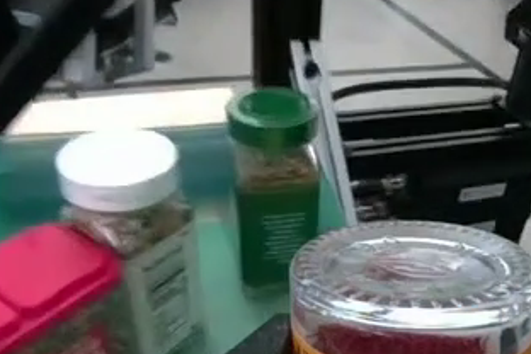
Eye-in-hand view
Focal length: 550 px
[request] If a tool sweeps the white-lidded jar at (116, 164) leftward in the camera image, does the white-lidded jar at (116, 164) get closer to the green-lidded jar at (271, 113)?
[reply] No.
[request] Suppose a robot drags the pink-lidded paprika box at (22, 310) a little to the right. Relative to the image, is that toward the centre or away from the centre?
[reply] Toward the centre.
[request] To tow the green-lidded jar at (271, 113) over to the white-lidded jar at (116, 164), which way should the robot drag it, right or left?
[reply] Left.
